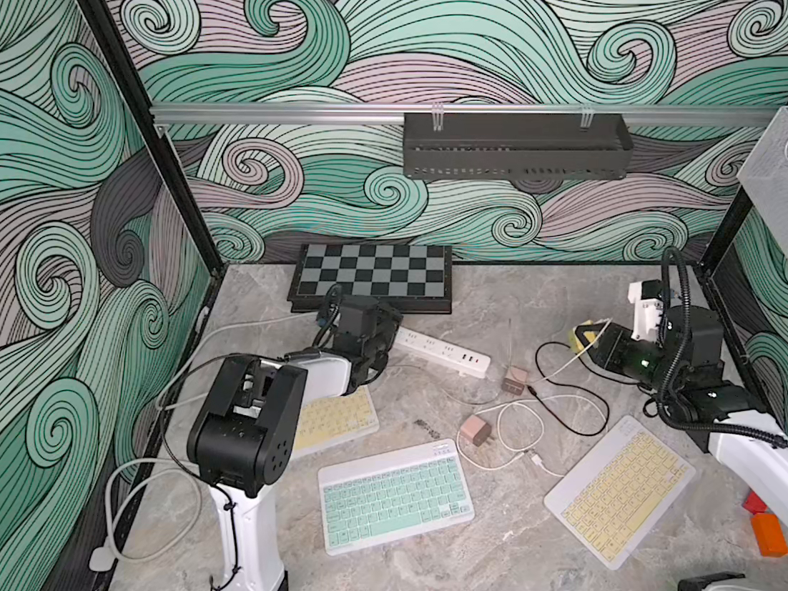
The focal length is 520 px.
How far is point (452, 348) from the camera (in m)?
1.059
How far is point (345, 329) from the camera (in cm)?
82.1
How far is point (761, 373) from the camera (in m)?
1.090
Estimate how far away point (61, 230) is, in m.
0.777
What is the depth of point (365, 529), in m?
0.849
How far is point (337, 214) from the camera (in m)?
1.191
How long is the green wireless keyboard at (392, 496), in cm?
24.9
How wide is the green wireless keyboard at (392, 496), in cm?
14.7
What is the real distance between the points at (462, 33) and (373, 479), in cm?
77.8
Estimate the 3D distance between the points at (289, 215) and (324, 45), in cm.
38.3
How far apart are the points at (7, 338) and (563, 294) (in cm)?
99.4
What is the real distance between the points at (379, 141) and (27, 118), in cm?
55.5
